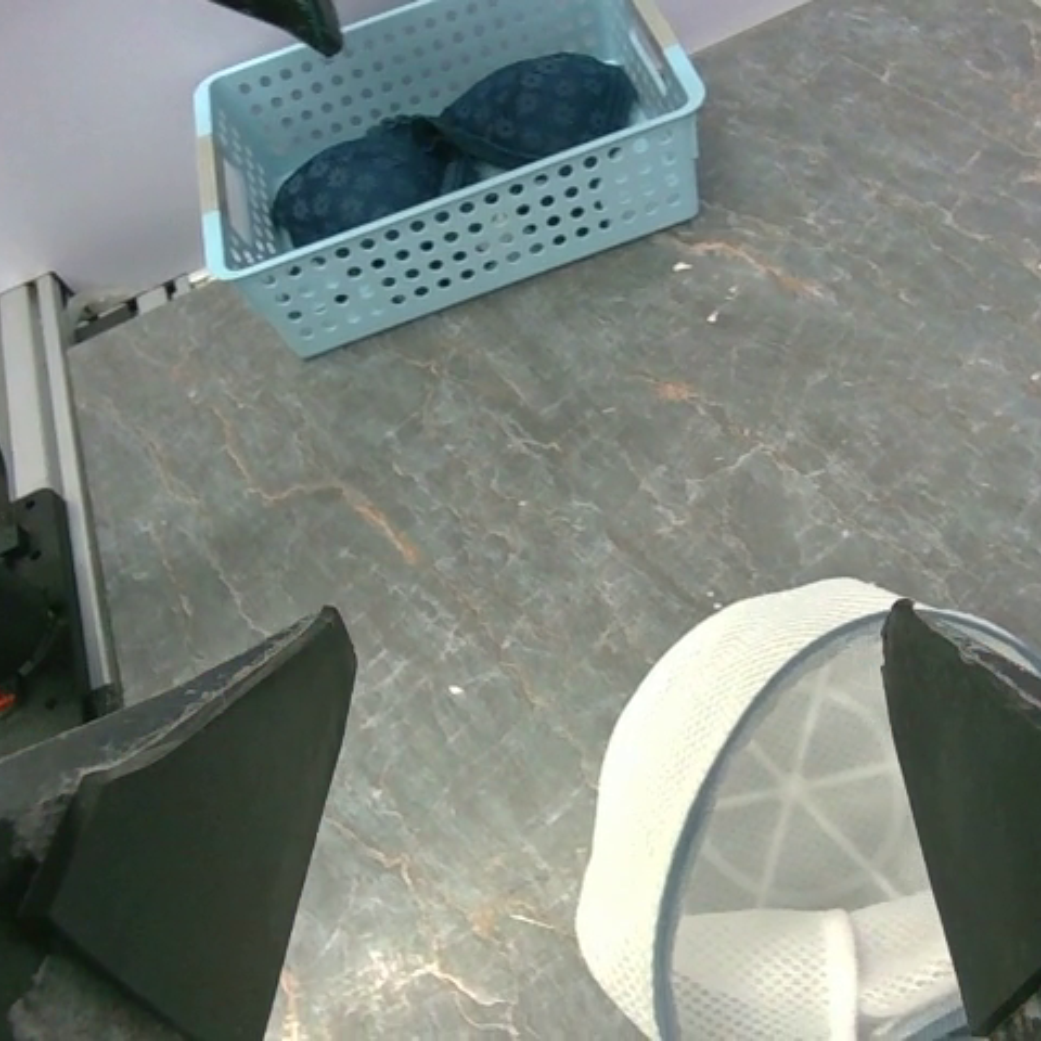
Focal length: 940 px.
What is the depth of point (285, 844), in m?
0.120
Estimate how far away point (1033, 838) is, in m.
0.096
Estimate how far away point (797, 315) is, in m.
0.534
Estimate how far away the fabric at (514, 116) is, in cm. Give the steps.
Physical span ≈ 13.1 cm
Endpoints: (451, 139), (627, 76)
Apparent span = √((627 − 451)² + (139 − 76)²) = 187 px
Depth = focal length × physical span / apparent span = 940 × 13.1 / 187 = 65.9 cm
